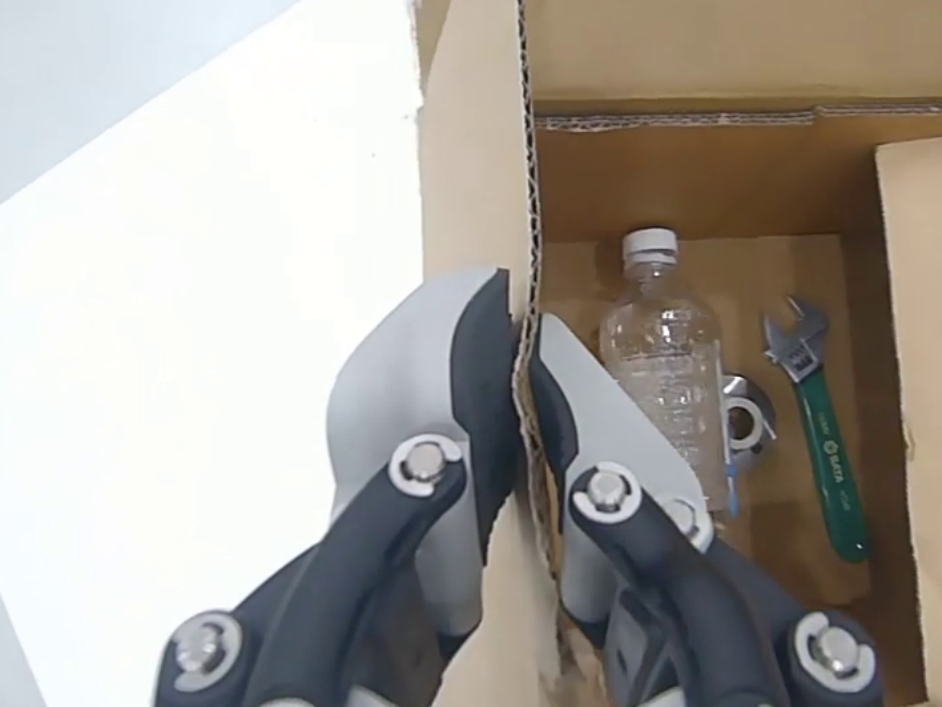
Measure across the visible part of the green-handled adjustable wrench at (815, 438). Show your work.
Actual size ~ 14.3 cm
Edge pixels: (790, 297), (837, 554)
Size in the image = sqrt((837 - 790)**2 + (554 - 297)**2) = 261 px
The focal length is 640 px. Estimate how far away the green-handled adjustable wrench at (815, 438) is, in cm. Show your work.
Distance from the camera = focal length * actual size / size in the image = 640 * 14.3 / 261 = 35.1 cm
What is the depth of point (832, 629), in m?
0.073
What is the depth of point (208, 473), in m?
0.437
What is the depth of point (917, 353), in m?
0.256
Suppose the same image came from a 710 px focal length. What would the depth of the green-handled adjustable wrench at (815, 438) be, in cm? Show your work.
Distance from the camera = focal length * actual size / size in the image = 710 * 14.3 / 261 = 38.9 cm
